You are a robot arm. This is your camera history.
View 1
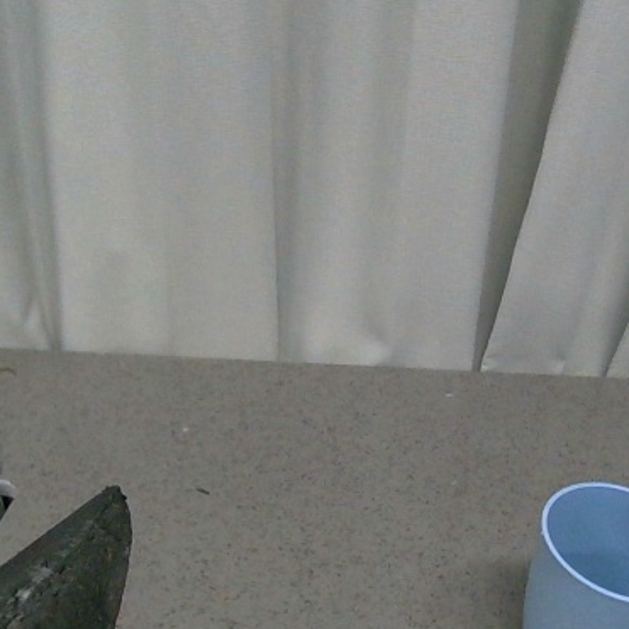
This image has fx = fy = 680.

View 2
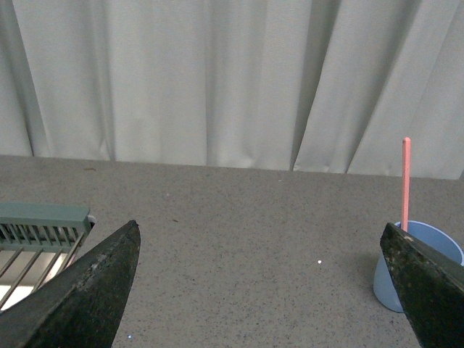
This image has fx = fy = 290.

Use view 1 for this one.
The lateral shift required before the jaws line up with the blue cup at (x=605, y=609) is 115 mm to the right.
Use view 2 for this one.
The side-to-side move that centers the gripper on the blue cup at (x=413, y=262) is 44 mm to the right.
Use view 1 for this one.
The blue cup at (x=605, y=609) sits 320 mm from the camera.
